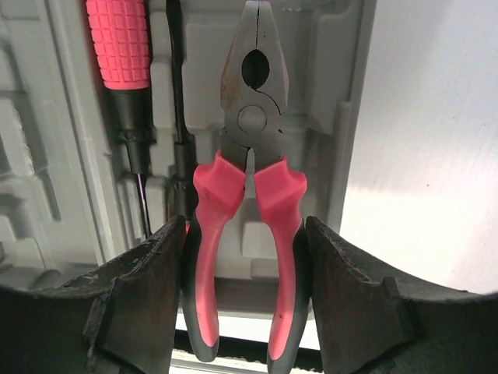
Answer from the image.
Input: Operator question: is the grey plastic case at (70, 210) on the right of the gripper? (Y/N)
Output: N.
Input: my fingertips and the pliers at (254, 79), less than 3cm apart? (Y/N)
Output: N.
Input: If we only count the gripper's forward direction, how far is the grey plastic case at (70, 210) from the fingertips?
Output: 2.2cm.
